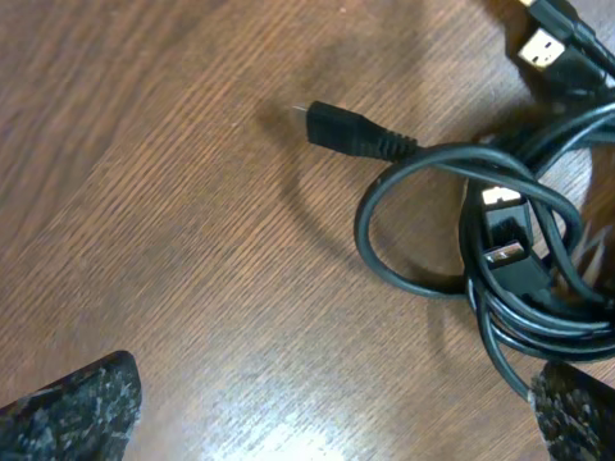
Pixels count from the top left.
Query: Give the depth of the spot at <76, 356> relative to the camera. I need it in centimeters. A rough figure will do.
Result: About 19 cm from the camera.
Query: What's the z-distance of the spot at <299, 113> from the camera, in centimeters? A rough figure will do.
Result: Its depth is about 16 cm.
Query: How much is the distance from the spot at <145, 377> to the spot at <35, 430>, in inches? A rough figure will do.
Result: About 5 in apart.
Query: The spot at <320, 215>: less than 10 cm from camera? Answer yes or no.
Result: No
